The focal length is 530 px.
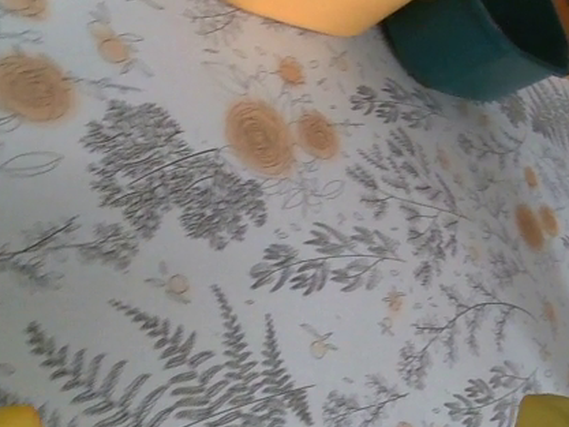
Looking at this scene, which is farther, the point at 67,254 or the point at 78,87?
the point at 78,87

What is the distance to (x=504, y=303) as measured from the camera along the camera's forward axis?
13.97 inches

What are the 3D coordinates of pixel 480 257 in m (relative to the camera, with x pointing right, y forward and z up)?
(0.130, 0.356, -0.029)

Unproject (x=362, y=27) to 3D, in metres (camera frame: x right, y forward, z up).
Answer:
(0.046, 0.321, 0.110)

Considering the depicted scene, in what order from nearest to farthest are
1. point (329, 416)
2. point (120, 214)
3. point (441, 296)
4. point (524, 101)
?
point (120, 214) < point (329, 416) < point (441, 296) < point (524, 101)

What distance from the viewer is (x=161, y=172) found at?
217mm

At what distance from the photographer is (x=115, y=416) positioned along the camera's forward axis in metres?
0.171

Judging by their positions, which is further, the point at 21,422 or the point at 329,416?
the point at 329,416

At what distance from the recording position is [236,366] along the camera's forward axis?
0.680 feet

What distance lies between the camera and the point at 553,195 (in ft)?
1.547

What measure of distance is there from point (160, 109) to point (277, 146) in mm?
64

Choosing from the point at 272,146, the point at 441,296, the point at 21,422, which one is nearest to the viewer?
the point at 21,422

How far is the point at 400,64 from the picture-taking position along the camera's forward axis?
0.376 metres

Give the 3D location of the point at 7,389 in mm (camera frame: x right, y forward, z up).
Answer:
(-83, 154, -53)

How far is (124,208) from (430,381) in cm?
18.2

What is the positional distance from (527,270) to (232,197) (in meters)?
0.257

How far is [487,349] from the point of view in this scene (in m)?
0.323

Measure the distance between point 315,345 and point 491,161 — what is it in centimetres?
25.2

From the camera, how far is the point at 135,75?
225 mm

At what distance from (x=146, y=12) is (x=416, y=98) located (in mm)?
204

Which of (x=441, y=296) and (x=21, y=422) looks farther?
(x=441, y=296)

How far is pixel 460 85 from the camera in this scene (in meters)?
0.377

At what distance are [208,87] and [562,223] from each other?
0.356m
